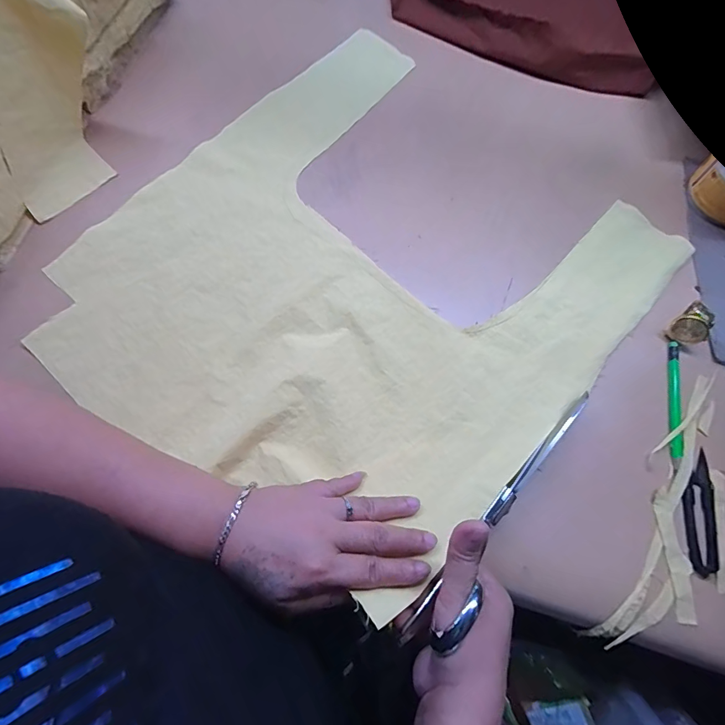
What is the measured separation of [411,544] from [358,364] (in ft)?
0.509

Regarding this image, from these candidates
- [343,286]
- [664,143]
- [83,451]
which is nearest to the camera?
[83,451]

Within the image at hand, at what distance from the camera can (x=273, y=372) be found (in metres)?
0.354

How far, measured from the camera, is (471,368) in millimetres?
360

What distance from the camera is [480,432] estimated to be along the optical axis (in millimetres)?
334

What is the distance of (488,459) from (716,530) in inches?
7.41

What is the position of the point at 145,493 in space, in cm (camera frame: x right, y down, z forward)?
(-13.6, 8.2, 25.0)

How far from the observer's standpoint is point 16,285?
1.262 feet

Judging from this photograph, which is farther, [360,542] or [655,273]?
[655,273]

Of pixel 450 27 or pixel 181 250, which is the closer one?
pixel 181 250

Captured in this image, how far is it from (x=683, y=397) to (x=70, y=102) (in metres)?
0.652

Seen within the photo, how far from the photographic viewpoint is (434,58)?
494mm

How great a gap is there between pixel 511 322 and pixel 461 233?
10.9 centimetres

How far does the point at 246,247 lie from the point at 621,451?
0.393 metres

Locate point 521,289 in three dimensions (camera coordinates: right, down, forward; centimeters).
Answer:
(15.5, -7.1, 39.1)

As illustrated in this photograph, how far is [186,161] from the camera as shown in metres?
0.429

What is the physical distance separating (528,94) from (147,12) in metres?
0.465

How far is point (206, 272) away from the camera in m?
0.390

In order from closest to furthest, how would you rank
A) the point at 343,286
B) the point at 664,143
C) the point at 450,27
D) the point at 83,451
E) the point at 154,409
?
the point at 83,451 → the point at 154,409 → the point at 343,286 → the point at 664,143 → the point at 450,27

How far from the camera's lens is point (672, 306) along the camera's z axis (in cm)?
38.3

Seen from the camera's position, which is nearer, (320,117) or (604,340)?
(604,340)

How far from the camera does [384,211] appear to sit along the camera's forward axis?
1.378ft

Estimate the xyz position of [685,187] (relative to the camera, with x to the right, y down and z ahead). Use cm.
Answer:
(34.8, -18.9, 43.0)
